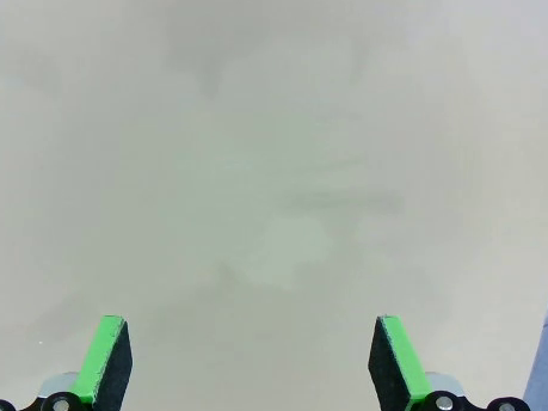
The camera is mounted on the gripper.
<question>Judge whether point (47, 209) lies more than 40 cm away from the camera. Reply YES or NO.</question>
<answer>NO</answer>
